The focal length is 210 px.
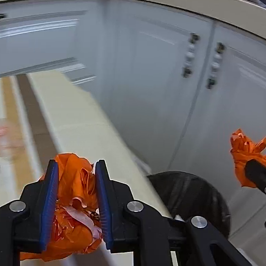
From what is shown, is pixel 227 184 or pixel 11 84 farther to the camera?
pixel 227 184

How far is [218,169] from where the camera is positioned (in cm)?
58.6

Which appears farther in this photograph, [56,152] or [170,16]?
[170,16]

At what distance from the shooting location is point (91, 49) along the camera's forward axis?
0.710 m

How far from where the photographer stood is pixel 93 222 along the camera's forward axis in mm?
107

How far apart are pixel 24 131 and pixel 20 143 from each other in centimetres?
2.6

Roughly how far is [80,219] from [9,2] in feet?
1.868

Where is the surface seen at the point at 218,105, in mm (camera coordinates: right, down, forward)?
(230, -66, 519)

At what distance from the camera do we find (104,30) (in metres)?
0.695

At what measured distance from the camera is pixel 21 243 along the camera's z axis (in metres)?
0.057

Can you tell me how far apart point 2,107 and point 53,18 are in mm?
394

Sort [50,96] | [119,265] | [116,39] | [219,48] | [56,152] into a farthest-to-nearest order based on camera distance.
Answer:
[116,39] → [219,48] → [50,96] → [56,152] → [119,265]

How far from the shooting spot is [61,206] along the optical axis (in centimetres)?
10.4

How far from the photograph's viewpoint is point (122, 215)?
3.05 inches

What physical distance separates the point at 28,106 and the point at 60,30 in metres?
0.394

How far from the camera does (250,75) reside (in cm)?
42.5

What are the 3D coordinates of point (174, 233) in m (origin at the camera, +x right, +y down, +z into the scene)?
(0.018, 0.038, 0.074)
